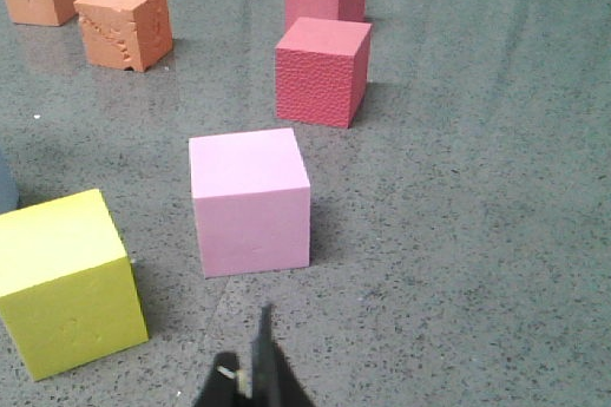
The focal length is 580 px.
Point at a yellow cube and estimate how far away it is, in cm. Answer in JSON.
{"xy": [60, 271], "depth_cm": 26.1}
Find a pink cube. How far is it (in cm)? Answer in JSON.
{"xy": [249, 181], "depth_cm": 30.9}
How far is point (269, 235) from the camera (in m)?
0.322
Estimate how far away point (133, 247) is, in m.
0.364
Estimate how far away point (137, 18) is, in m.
0.522
